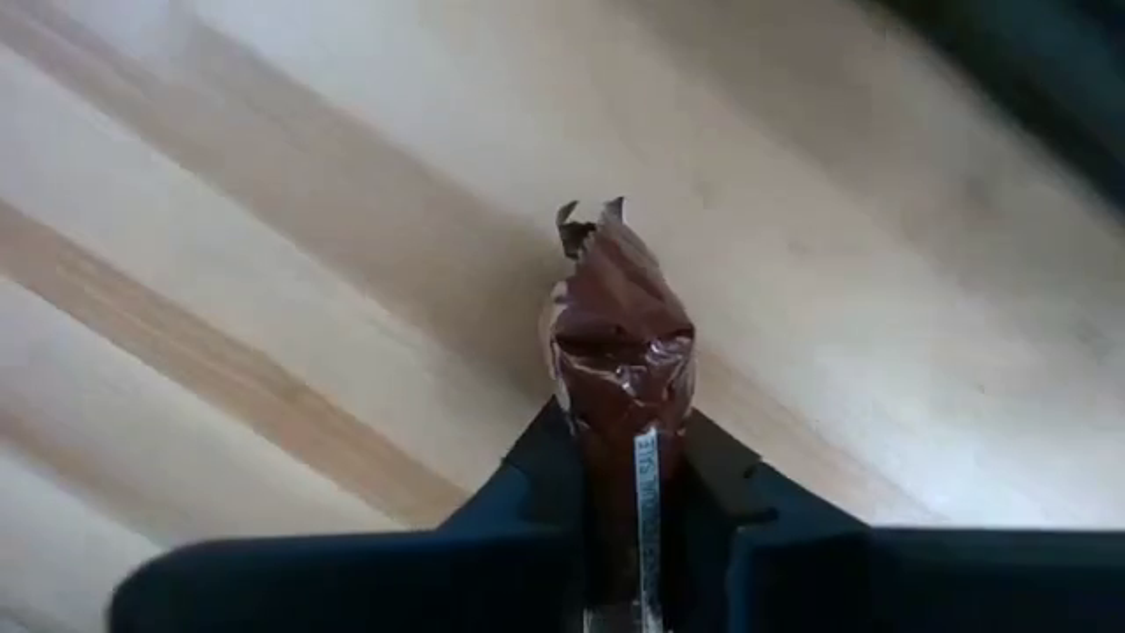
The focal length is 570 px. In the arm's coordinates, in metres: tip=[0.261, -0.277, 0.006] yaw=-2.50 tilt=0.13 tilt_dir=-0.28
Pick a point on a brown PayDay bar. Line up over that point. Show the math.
Brown PayDay bar: pixel (619, 331)
Where the gripper would land: (627, 396)
Gap right in the image ≈ -0.001 m
Gap up in the image ≈ 0.025 m
Image right, in the arm's axes = (cos(yaw), sin(yaw)) = (cos(-2.50), sin(-2.50)) = (-0.801, -0.598)
Image up, in the arm's axes = (-sin(yaw), cos(yaw)) = (0.598, -0.801)
Move = gap right · image right + gap up · image up = -0.001 · (-0.801, -0.598) + 0.025 · (0.598, -0.801) = (0.016, -0.019) m
Target = tip + move = (0.261, -0.277) + (0.016, -0.019) = (0.277, -0.296) m
Length of the move = √(0.016² + (-0.019)²) = 0.025 m
Lined up before the move (within 0.02 m)? 0.025 ≥ 0.02, so no
